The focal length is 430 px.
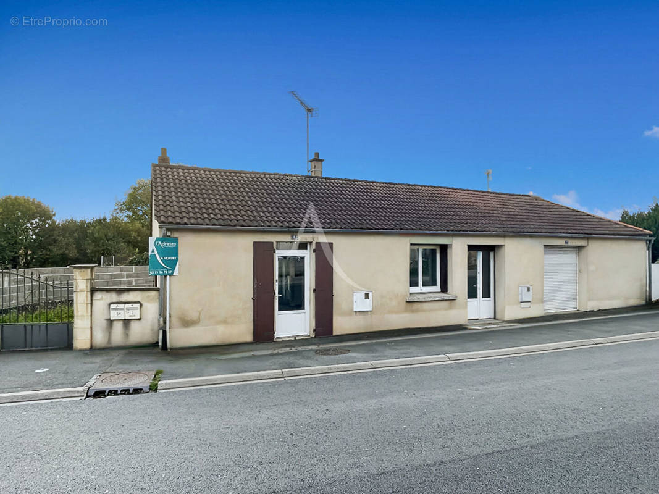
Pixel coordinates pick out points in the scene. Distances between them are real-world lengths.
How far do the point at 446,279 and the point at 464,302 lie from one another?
2.69ft

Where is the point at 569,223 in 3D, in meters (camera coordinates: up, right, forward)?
(0.81, 8.21, 14.60)

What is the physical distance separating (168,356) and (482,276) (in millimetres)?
9203

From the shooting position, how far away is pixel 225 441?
181 inches

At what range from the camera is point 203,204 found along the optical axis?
1040 cm

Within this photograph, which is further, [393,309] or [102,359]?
[393,309]

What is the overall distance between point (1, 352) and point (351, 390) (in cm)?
774

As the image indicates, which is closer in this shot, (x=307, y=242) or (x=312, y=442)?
(x=312, y=442)

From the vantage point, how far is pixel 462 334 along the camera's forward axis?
10961mm

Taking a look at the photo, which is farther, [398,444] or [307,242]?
[307,242]

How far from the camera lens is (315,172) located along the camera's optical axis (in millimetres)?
16328

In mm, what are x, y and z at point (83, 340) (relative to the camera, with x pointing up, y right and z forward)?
(-2018, -5300, 9219)

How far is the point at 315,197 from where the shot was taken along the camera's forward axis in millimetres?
12375

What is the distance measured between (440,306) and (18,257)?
3502 centimetres

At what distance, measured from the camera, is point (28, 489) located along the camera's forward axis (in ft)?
12.0

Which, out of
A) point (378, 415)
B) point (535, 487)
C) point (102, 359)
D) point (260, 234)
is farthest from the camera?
point (260, 234)

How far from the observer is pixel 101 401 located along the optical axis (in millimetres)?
6199

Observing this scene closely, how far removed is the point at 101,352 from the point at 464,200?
38.5 ft

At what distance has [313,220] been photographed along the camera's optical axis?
10.9 meters

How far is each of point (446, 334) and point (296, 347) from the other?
4064 mm

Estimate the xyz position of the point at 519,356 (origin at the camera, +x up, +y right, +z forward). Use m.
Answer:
(-2.21, 3.83, 8.62)

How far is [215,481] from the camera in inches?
147

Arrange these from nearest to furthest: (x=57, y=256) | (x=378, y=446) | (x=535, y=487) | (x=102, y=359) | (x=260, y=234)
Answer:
(x=535, y=487) → (x=378, y=446) → (x=102, y=359) → (x=260, y=234) → (x=57, y=256)
